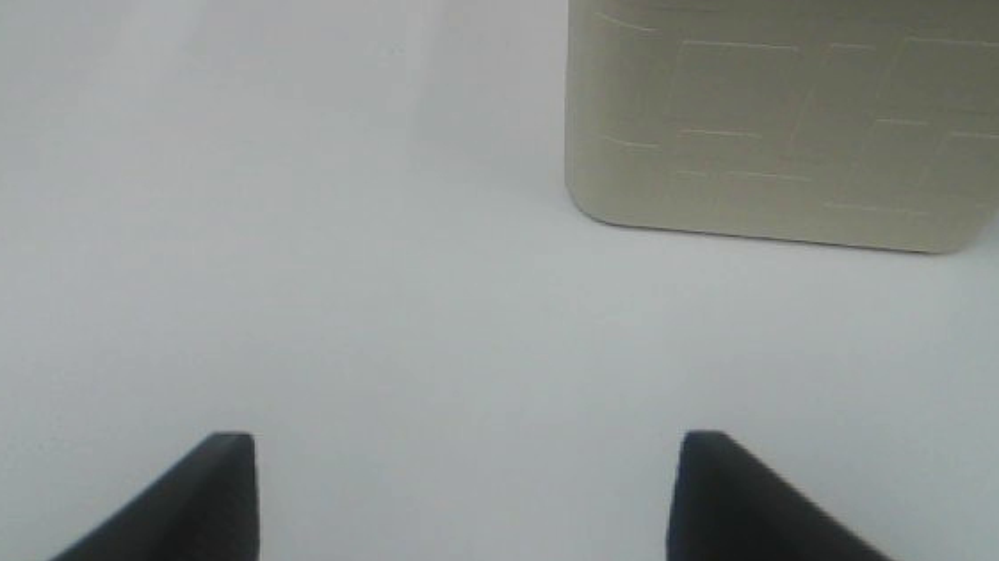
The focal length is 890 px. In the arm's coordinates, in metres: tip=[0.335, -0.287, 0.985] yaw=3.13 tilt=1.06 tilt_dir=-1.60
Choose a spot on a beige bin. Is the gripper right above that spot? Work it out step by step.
Beige bin: pixel (782, 102)
Where the gripper would land: below the picture
Offset right in the picture ≈ 0.149 m
Offset up in the picture ≈ 0.253 m
Picture right, in the arm's axes = (cos(yaw), sin(yaw)) = (cos(3.13), sin(3.13)) = (-1.000, 0.012)
Picture up, in the arm's axes = (-sin(yaw), cos(yaw)) = (-0.012, -1.000)
Move = offset right × picture right + offset up × picture up = 0.149 × (-1.000, 0.012) + 0.253 × (-0.012, -1.000) = (-0.152, -0.251) m
Goal = tip + move = (0.335, -0.287) + (-0.152, -0.251) = (0.183, -0.538) m
Distance to move = √((-0.152)² + (-0.251)²) = 0.293 m
Lined up (within 0.02 m)? 0.293 ≥ 0.02, so no
